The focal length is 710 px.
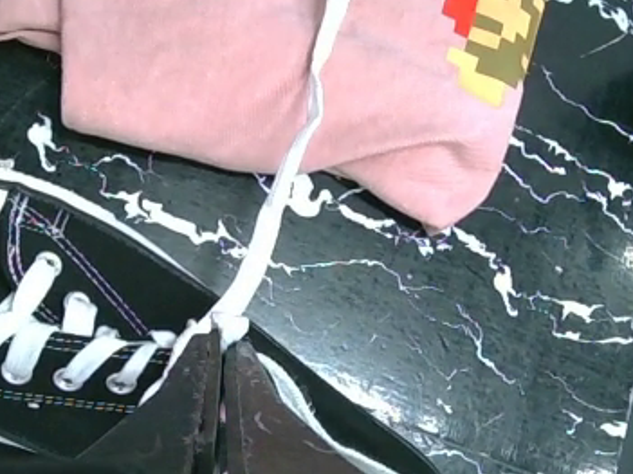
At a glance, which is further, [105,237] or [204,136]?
[204,136]

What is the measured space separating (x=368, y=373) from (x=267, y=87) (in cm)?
12.5

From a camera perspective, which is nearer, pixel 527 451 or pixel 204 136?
pixel 204 136

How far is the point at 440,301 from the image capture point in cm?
31.5

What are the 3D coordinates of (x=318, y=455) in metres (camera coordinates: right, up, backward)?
(0.000, -0.026, -0.084)

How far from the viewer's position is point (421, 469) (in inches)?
10.01

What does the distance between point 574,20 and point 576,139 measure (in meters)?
0.06

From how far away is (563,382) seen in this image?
1.076 ft

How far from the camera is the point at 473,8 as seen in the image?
0.32 m

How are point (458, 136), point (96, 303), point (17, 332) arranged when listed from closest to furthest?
point (17, 332) → point (96, 303) → point (458, 136)

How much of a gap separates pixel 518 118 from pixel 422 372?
0.13m

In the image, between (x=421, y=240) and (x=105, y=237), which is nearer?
(x=105, y=237)

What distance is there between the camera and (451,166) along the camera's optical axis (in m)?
0.31

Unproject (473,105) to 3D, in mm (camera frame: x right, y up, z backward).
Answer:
(66, 55, -309)

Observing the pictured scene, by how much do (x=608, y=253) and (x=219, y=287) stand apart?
189mm

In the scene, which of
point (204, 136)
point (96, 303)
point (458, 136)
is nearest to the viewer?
point (96, 303)

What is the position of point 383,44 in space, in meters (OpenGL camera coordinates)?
(0.027, 0.081, -0.303)

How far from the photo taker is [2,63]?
271 millimetres

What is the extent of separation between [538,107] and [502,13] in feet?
0.16

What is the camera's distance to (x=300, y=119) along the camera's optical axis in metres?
0.28

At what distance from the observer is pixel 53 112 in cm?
27.4

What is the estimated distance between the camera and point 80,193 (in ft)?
0.89

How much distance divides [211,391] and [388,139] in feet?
0.66
